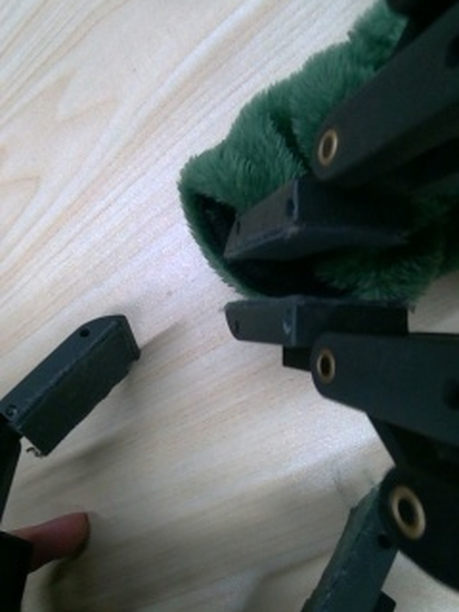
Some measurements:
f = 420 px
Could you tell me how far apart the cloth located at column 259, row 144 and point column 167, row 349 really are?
approx. 7.2 centimeters

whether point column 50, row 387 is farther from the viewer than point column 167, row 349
no

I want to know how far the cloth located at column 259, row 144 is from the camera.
approx. 8.4 centimeters

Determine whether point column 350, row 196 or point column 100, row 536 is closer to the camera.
point column 350, row 196

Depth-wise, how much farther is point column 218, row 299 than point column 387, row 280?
approx. 4.7 centimeters

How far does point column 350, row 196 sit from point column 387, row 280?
approx. 1.9 centimeters

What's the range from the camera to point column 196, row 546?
approx. 12.8 centimeters

